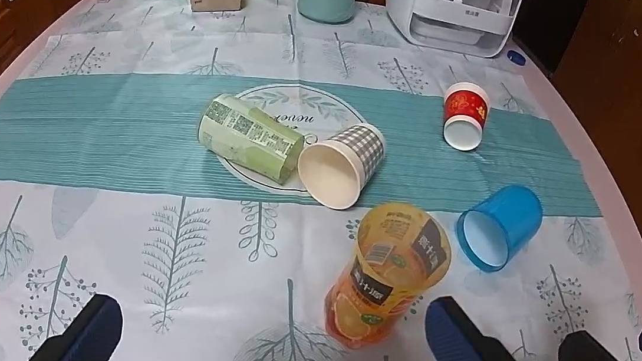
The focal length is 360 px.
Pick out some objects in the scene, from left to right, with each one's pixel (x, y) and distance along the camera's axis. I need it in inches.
1. checkered paper cup: [335, 170], 14.2 in
2. orange plastic cup: [401, 252], 8.8 in
3. red paper cup: [466, 107], 17.0 in
4. blue plastic cup: [491, 232], 12.9 in

